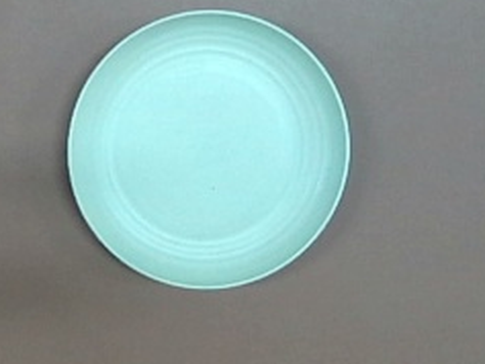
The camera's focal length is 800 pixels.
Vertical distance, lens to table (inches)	25.7
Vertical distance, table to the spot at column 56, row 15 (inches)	0.0
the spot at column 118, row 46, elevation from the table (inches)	0.7
